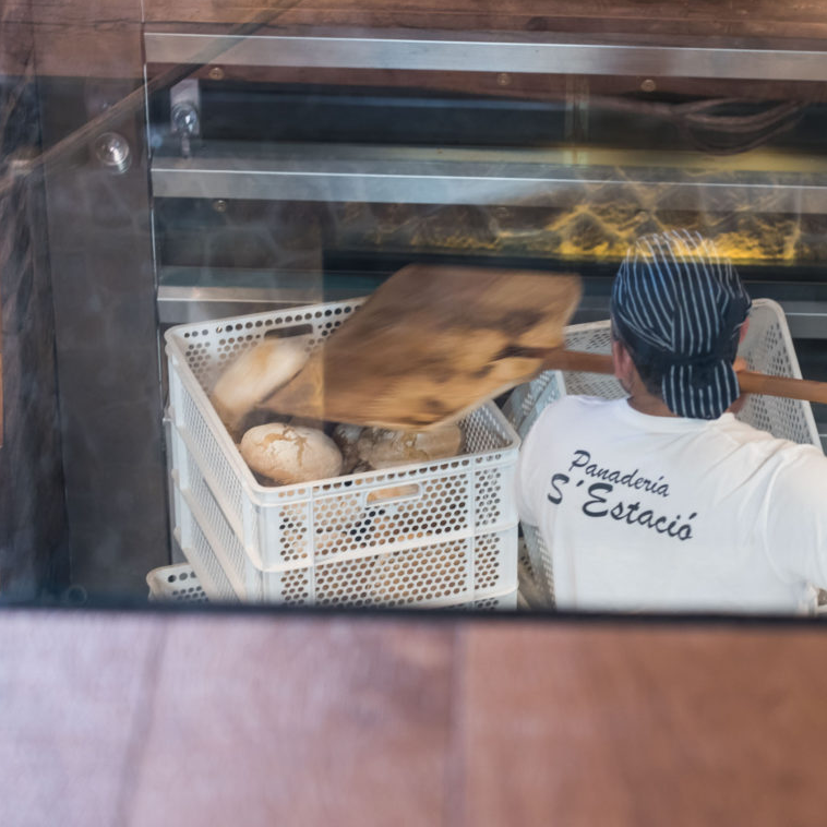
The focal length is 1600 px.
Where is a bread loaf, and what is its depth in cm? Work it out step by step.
Pixel: (395, 445)
Opposite edges: (339, 448), (460, 442)
Size in the image = sqrt((460 - 339)**2 + (448 - 442)**2) = 121 px
Physical size ~ 17.0 cm
Distance = focal length * physical size / size in the image = 1600 * 17.0 / 121 = 224.8 cm
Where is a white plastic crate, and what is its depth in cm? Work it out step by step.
Pixel: (195, 592)
Opposite edges: (146, 583), (516, 604)
Size in the image = sqrt((516 - 146)**2 + (604 - 583)**2) = 371 px
Physical size ~ 51.5 cm
Distance = focal length * physical size / size in the image = 1600 * 51.5 / 371 = 222.1 cm
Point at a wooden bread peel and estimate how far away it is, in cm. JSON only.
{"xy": [517, 342], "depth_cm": 225.0}
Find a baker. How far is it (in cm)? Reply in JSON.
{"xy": [766, 490], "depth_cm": 219.4}
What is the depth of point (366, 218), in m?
2.25
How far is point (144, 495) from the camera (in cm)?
231.4
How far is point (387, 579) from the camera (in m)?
2.26
